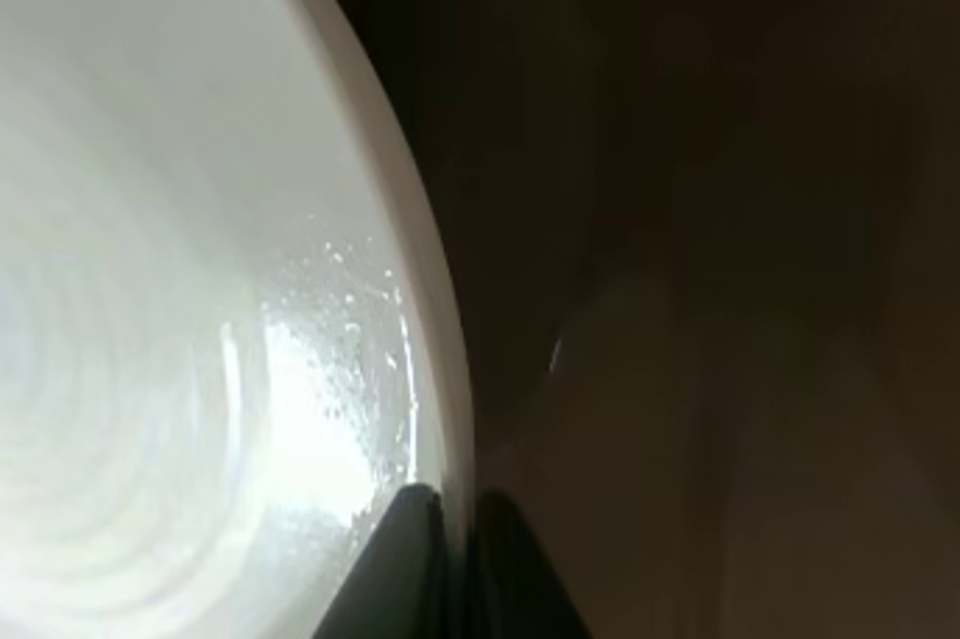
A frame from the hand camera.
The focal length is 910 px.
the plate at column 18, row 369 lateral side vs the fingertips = left
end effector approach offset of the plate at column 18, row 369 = 5.0cm
